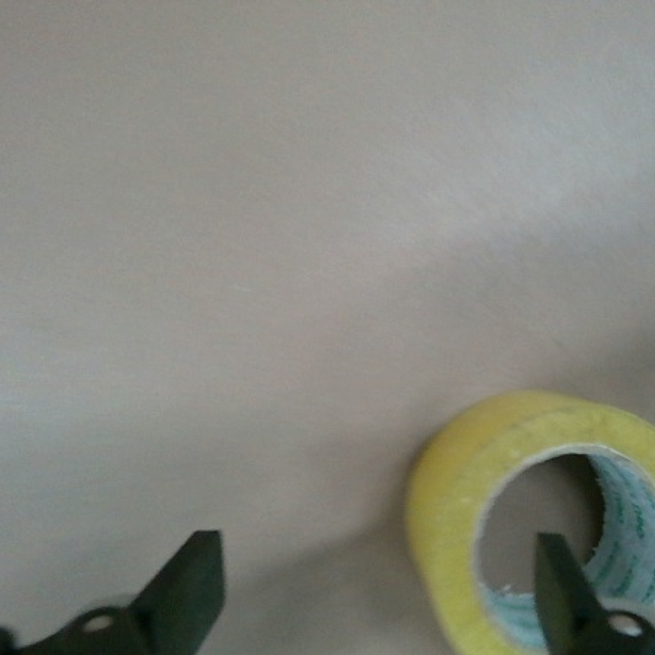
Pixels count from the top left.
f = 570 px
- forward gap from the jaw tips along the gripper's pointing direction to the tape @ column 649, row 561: 6 centimetres.
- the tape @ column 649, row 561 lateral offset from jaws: 10 centimetres right.
